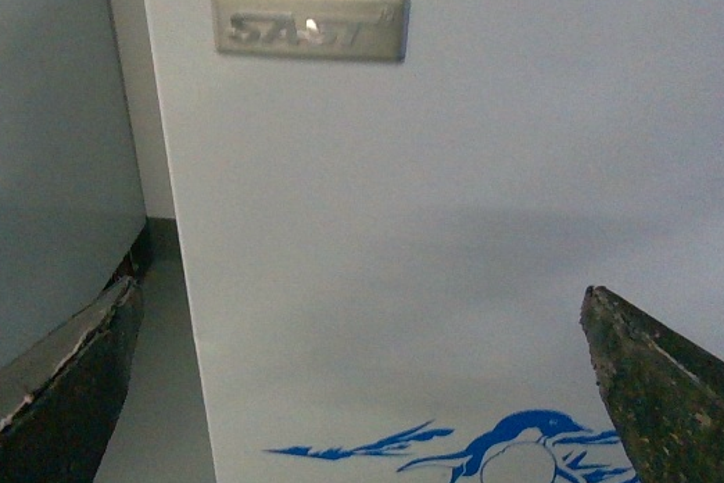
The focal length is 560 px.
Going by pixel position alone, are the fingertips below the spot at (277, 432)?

No.

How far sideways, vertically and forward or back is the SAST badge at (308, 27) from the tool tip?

1.0 cm to the left, 1.7 cm up and 13.3 cm forward, gripper frame.

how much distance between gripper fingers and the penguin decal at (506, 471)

Distance is 28.5 cm.

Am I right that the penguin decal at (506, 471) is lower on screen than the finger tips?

Yes.

